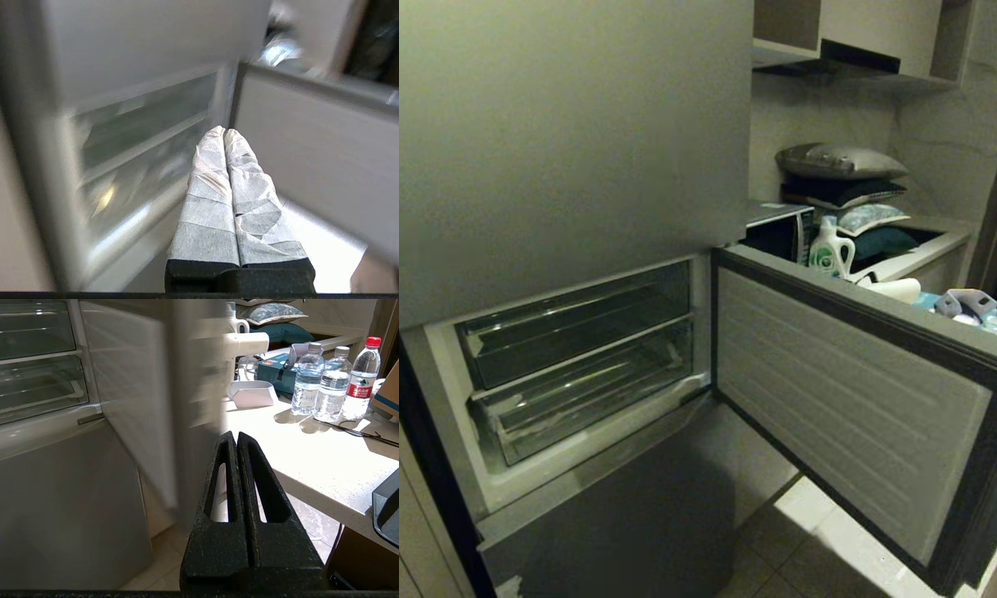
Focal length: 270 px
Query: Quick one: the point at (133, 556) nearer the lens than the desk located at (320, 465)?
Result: nope
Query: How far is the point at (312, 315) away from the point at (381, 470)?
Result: 1818 mm
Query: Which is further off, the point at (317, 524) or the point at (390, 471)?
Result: the point at (317, 524)
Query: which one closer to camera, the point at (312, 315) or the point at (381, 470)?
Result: the point at (381, 470)
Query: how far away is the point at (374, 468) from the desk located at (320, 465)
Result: 99 mm
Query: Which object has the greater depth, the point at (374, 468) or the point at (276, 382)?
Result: the point at (276, 382)
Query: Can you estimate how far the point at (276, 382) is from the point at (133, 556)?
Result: 827 mm
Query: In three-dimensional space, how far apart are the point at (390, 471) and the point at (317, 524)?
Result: 918 mm
